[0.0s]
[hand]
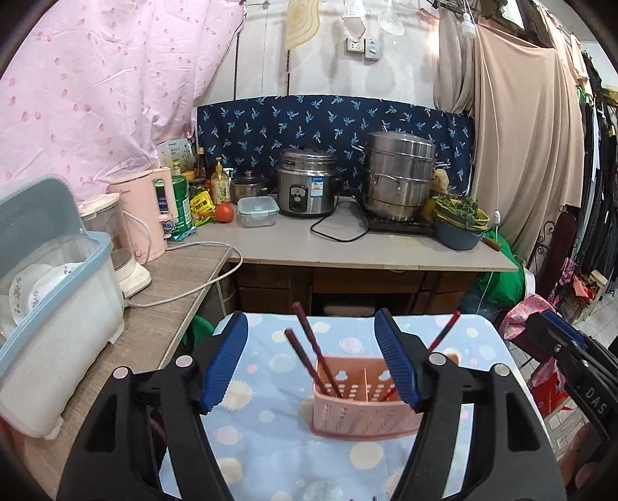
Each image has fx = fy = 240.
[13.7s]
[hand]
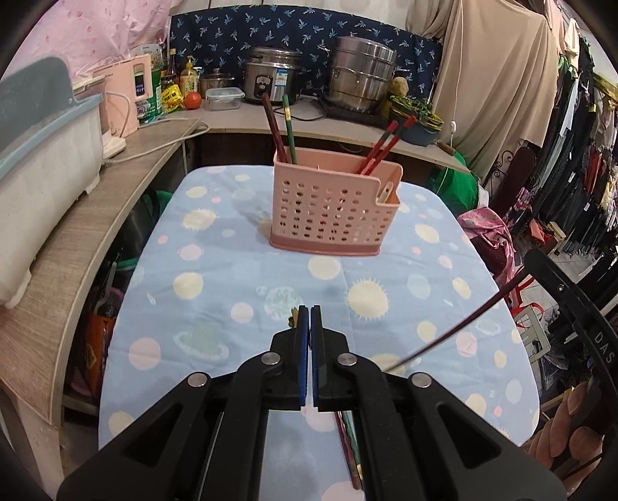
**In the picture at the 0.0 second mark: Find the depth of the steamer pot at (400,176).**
Depth: 0.764 meters.

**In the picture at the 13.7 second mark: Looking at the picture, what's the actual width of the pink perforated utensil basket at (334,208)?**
I'd estimate 0.179 meters.

